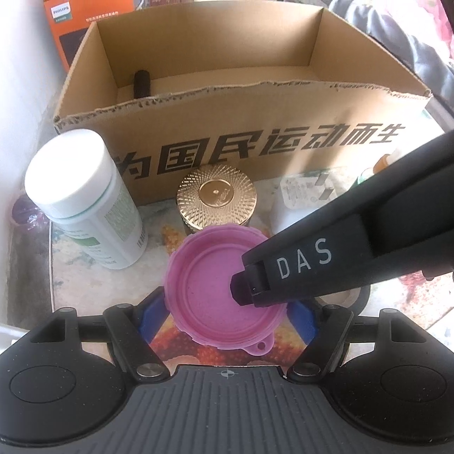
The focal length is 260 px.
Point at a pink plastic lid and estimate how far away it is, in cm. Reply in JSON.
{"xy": [207, 281], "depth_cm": 14.1}
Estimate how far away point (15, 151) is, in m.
0.694
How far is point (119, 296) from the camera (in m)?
0.184
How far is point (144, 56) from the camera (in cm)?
26.2
